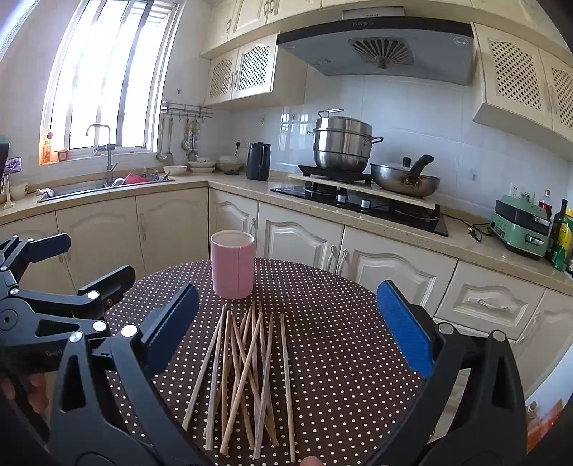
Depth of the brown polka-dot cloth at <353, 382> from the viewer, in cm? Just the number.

22.3

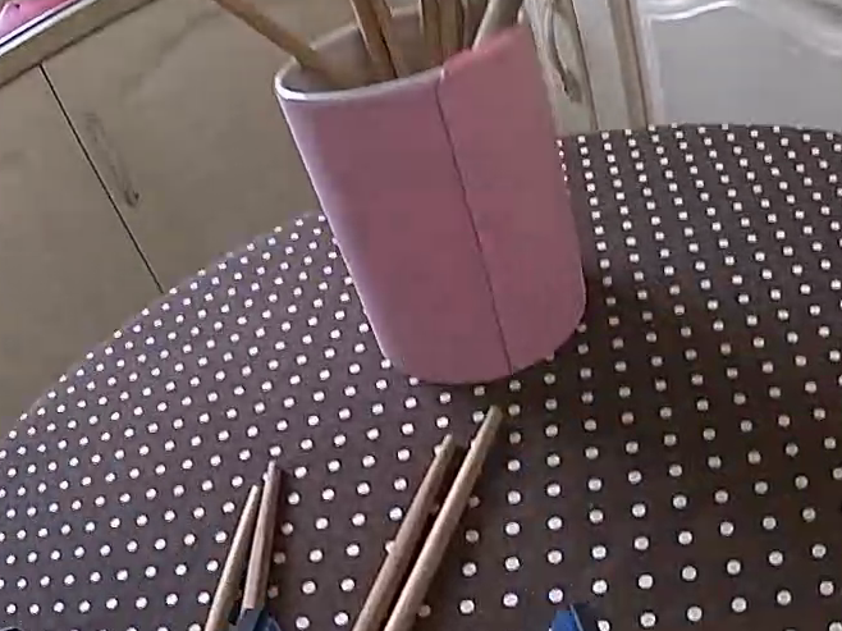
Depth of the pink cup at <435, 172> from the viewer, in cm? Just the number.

20.7

